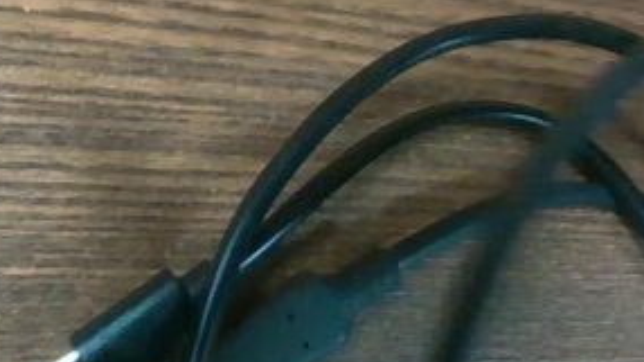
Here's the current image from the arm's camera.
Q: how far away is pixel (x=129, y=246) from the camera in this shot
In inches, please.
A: Approx. 3.9 inches.
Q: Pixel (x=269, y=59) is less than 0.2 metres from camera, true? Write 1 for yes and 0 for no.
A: 1
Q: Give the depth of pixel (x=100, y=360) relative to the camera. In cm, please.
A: Approx. 9.2 centimetres.
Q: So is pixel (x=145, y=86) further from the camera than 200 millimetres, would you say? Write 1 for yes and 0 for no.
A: 0
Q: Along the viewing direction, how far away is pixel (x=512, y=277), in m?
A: Approx. 0.130 metres.
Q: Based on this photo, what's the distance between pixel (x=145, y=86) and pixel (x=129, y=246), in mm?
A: Approx. 23 millimetres.
